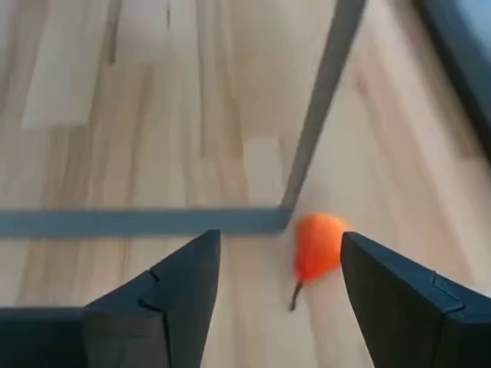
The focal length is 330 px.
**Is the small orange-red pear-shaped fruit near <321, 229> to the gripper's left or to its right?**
Right, as far as I can tell.

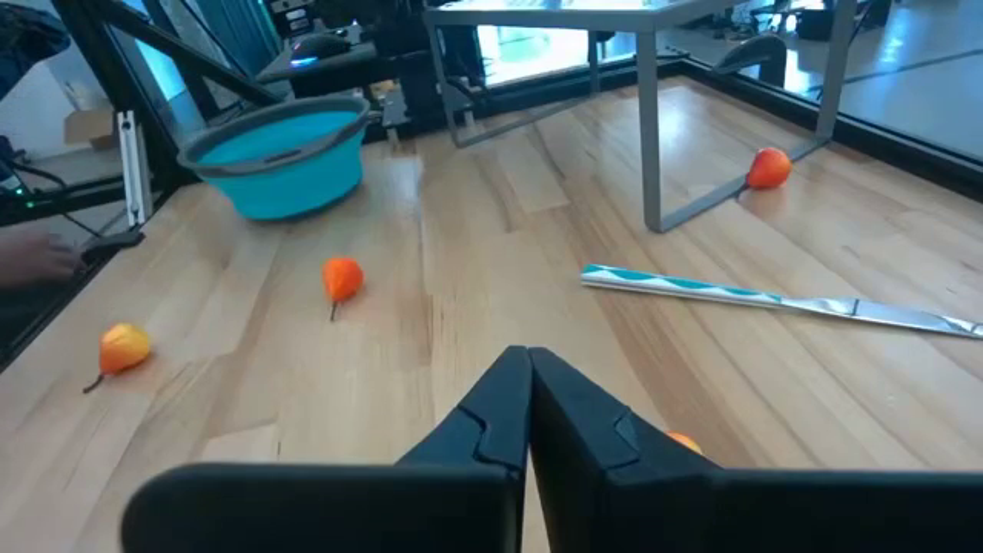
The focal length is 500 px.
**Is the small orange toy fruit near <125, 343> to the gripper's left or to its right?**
Left, as far as I can tell.

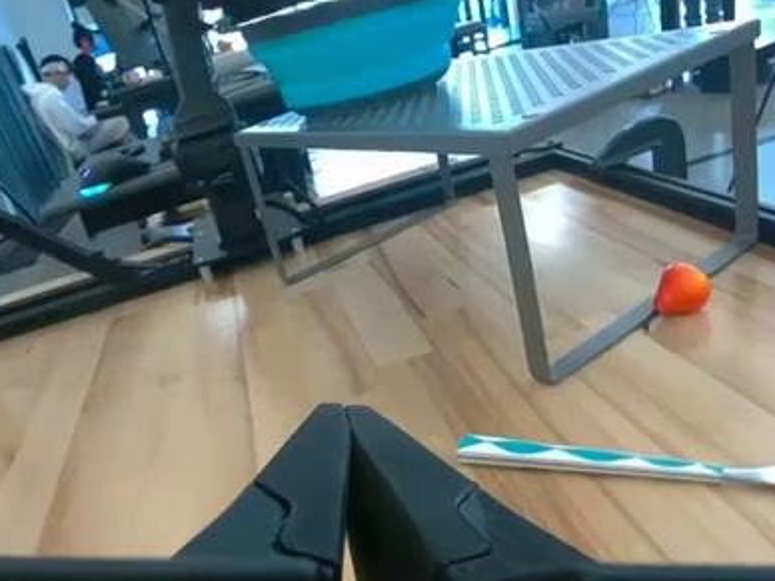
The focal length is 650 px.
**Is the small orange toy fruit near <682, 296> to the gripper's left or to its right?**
Right, as far as I can tell.

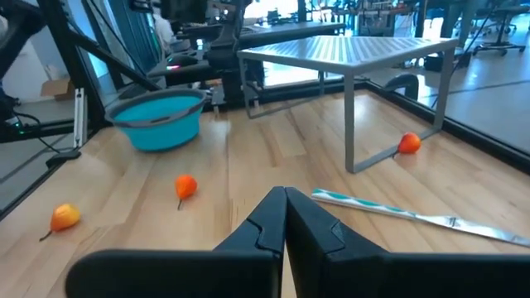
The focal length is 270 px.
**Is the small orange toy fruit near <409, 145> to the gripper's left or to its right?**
Right, as far as I can tell.

